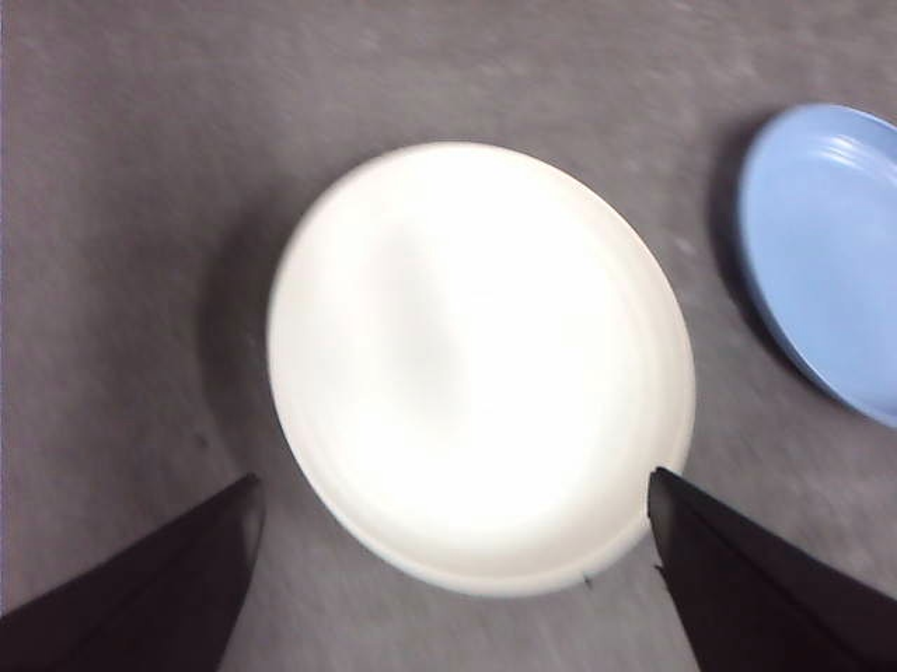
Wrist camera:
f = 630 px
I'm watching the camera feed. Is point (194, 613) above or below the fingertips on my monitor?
below
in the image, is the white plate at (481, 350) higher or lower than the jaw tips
higher
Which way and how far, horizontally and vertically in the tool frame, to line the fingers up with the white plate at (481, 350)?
right: 0.4 inches / down: 1.8 inches
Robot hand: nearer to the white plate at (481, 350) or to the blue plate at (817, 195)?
white plate
